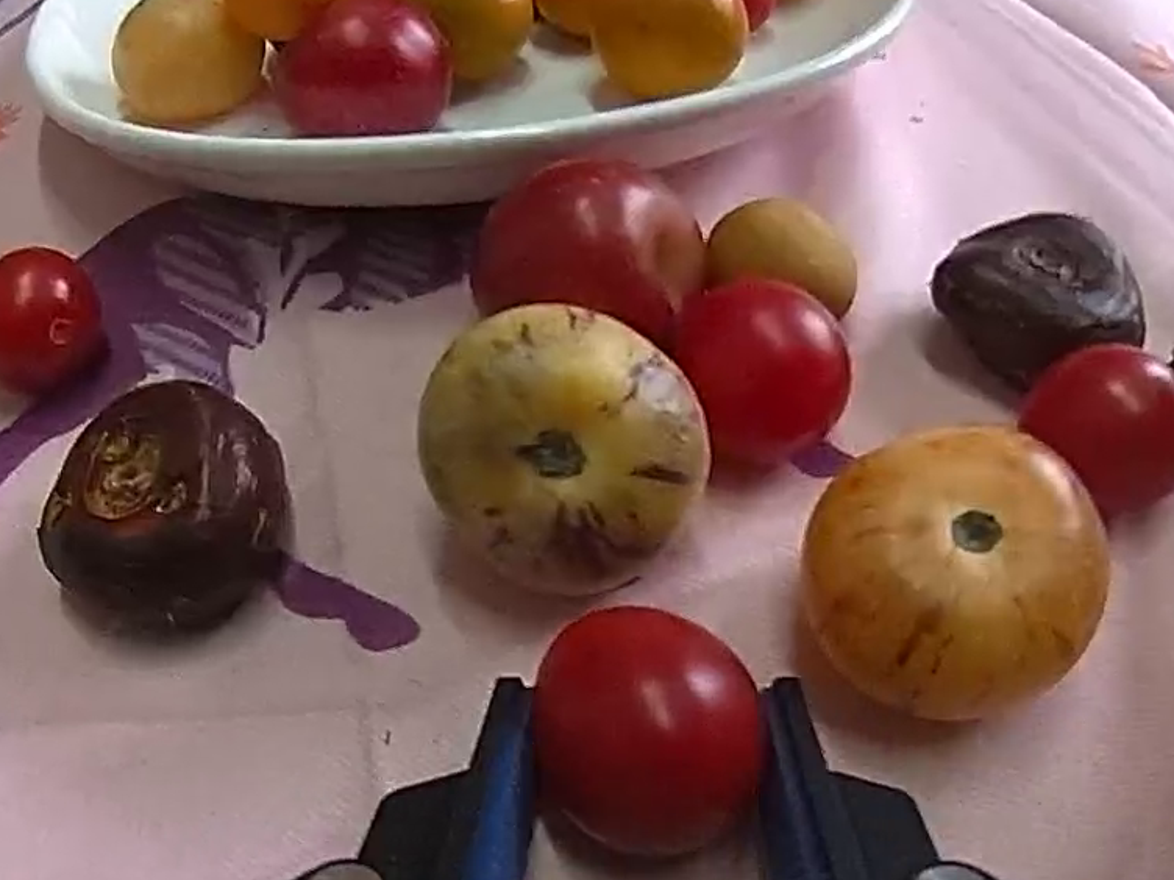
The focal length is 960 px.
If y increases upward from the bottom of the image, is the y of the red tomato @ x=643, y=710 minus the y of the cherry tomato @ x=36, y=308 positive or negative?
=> Negative.
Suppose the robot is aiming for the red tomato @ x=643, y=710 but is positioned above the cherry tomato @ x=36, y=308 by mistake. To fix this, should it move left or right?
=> Right.
